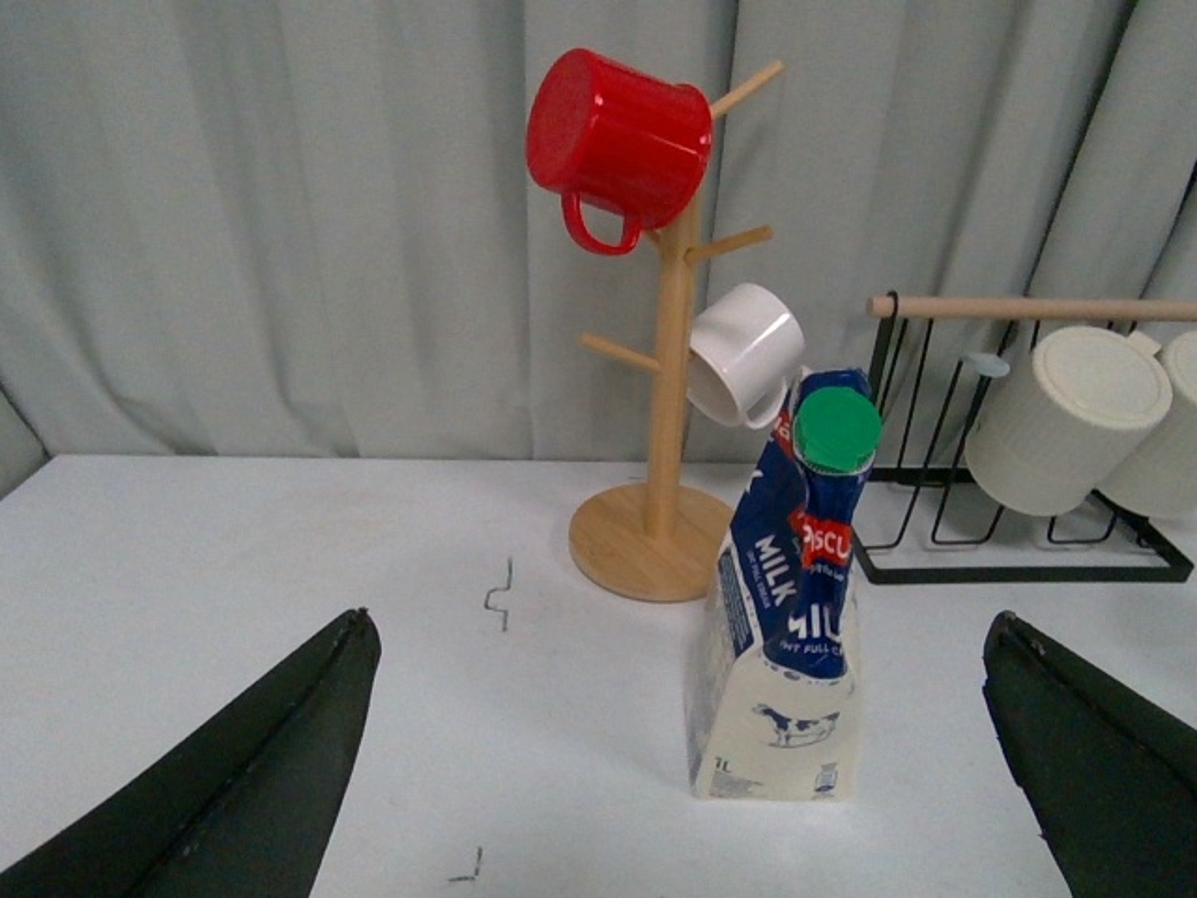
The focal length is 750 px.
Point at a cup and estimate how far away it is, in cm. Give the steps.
Position in the image: (618, 141)
Endpoints: (581, 244), (641, 74)
Span in pixels = √((641 - 581)² + (244 - 74)²) = 180 px
Physical span ≈ 8.3 cm
Depth = focal length × physical span / span in pixels = 750 × 8.3 / 180 = 34.6 cm
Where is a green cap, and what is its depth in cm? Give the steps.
Position in the image: (836, 429)
Endpoints: (795, 429), (879, 429)
Span in pixels = 879 - 795 = 84 px
Physical span ≈ 3.0 cm
Depth = focal length × physical span / span in pixels = 750 × 3.0 / 84 = 26.8 cm
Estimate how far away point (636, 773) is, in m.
0.375
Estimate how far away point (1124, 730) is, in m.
0.076
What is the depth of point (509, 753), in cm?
38.5
